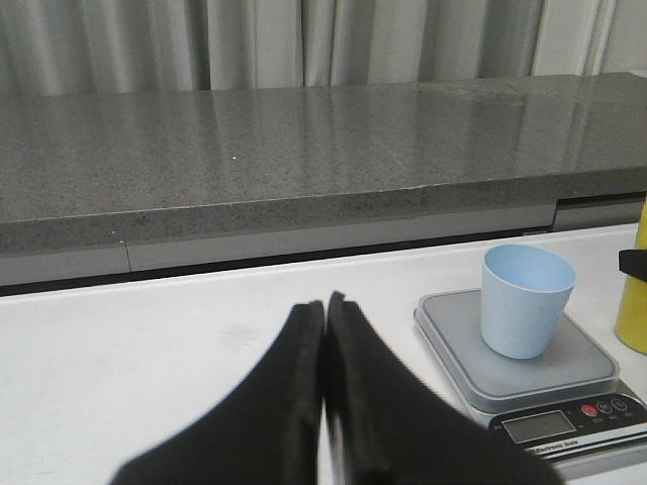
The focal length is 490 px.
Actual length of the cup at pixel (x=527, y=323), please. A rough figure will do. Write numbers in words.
ten centimetres
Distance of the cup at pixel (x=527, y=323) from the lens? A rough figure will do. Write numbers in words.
forty-two centimetres
